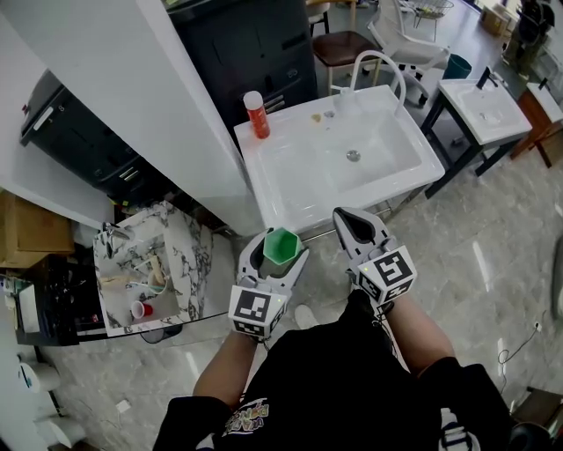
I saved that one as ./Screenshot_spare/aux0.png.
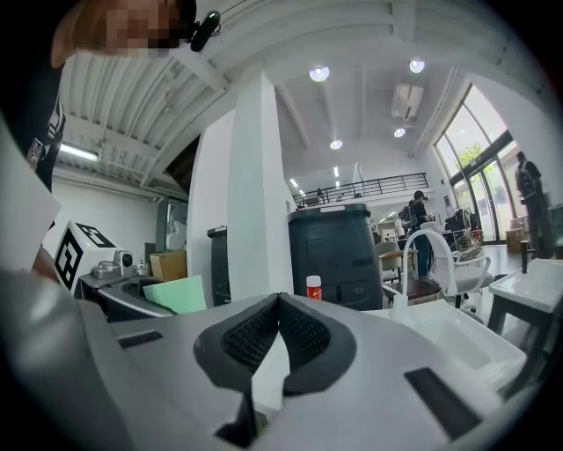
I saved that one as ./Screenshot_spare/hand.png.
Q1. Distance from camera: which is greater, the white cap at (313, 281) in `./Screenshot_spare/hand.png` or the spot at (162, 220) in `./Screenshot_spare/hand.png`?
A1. The spot at (162, 220) in `./Screenshot_spare/hand.png`

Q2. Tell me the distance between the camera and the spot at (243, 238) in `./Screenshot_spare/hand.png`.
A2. 0.53 m

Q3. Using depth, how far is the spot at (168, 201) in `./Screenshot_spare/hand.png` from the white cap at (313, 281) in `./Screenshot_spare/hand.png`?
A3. 2.18 m

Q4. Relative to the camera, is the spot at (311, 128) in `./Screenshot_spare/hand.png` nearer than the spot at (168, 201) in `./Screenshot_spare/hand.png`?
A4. Nope

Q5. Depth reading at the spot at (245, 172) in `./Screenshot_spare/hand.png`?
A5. 0.57 m

